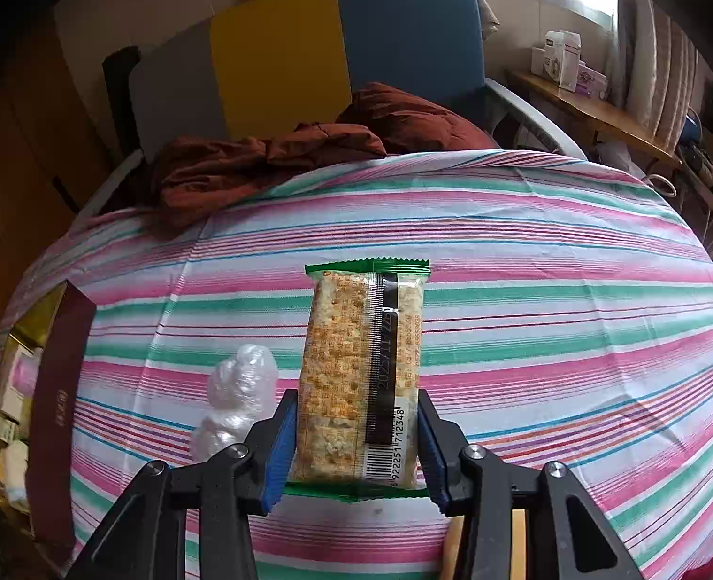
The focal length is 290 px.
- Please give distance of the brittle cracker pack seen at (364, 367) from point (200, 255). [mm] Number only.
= 221
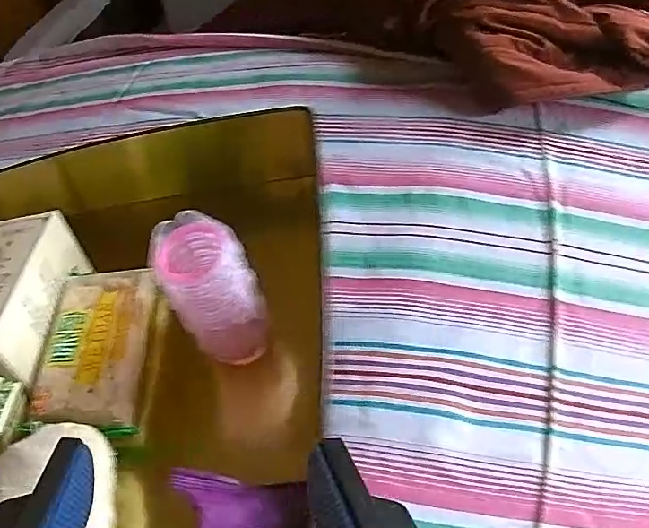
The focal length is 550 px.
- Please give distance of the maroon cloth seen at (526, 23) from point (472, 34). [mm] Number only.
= 49
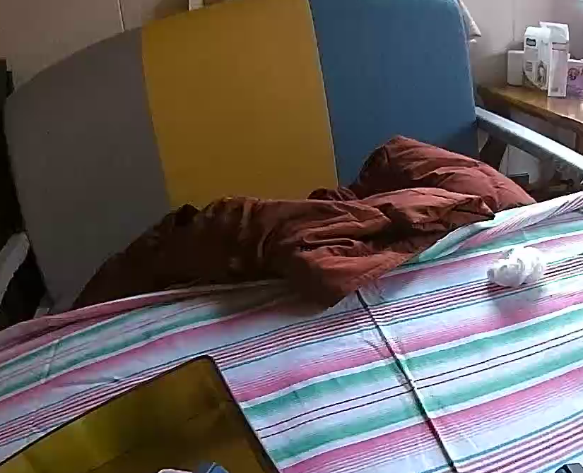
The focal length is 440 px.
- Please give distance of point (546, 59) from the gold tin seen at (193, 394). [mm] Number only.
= 1306
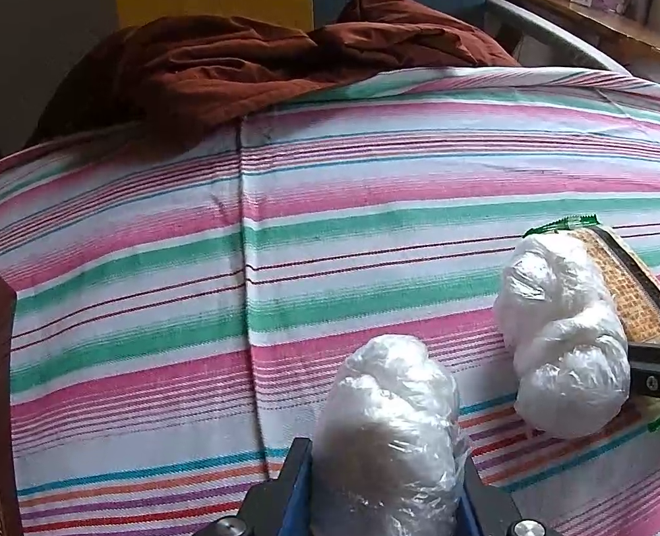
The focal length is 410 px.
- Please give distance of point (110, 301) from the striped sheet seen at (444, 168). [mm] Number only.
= 186
